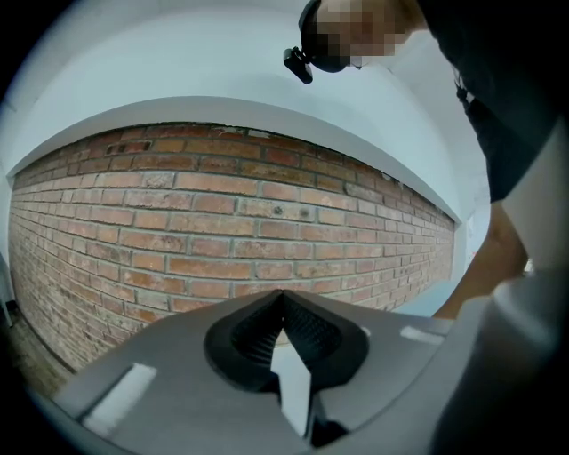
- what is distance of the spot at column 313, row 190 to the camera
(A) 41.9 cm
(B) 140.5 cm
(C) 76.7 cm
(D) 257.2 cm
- (A)
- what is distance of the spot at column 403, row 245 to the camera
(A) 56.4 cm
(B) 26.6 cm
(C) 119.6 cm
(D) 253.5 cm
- (A)
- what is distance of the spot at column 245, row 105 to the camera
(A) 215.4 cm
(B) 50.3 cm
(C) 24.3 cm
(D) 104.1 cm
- (C)
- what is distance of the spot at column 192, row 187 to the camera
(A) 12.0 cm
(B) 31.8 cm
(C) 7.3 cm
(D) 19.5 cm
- (B)
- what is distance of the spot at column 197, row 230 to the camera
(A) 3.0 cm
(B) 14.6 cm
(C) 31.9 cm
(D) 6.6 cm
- (C)
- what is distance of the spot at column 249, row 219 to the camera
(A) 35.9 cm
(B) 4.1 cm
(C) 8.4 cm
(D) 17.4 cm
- (A)
